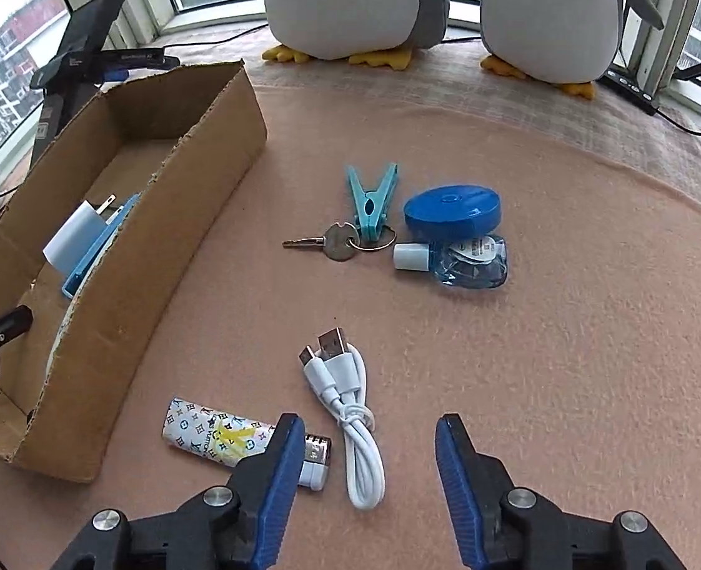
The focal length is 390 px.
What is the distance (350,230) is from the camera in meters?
0.202

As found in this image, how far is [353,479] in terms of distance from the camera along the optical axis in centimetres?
13.6

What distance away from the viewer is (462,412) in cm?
15.3

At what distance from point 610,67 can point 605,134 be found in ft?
0.434

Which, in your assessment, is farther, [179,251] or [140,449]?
[179,251]

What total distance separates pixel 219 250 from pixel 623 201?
0.831ft

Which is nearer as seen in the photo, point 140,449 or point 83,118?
point 140,449

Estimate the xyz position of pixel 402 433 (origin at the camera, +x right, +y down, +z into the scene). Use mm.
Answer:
(22, 62, 153)

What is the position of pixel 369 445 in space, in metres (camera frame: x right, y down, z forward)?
(0.007, 0.061, 0.137)

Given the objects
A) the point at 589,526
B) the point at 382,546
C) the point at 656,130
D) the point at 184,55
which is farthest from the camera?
the point at 184,55

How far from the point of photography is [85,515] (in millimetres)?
146

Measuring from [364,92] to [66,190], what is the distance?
0.257 meters

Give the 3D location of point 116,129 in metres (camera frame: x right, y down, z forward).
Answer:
(-0.209, -0.144, 0.279)

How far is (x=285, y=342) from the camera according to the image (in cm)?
18.1

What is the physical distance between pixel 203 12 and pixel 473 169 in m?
0.517

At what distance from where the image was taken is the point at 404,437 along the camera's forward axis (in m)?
0.152

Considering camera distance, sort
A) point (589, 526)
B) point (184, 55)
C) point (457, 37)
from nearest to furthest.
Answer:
1. point (589, 526)
2. point (457, 37)
3. point (184, 55)

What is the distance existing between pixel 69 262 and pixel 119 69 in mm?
255

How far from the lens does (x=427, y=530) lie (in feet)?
0.428

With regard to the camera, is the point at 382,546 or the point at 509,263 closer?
the point at 382,546

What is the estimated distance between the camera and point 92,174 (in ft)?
0.884

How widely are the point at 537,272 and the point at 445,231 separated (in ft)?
0.184

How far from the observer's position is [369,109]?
0.267 m
